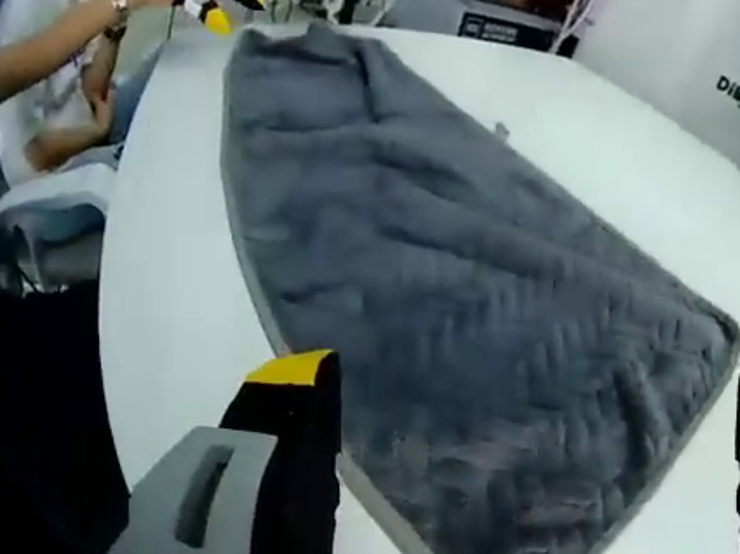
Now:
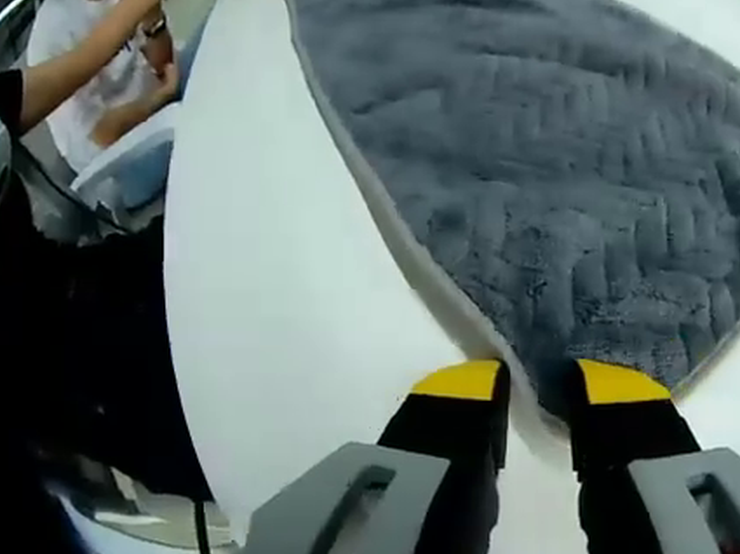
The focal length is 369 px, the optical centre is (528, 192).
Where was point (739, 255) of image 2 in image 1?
[628, 456]
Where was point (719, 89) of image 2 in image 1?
[623, 290]
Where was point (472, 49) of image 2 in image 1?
[393, 236]
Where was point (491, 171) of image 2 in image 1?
[411, 393]
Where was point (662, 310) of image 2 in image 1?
[561, 513]
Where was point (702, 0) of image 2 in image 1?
[619, 157]
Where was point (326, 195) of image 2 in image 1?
hidden
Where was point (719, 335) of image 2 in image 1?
[607, 523]
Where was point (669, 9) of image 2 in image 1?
[586, 174]
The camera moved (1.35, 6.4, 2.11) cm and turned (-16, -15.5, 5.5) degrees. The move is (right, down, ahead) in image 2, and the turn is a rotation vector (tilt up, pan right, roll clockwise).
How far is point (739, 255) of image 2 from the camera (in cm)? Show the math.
Match in image 1: (628, 456)
Lens distortion: too large to triangulate
Depth ≈ 15.4 cm
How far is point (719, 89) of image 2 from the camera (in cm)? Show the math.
Match in image 1: (623, 290)
Lens distortion: too large to triangulate
Depth ≈ 25.0 cm
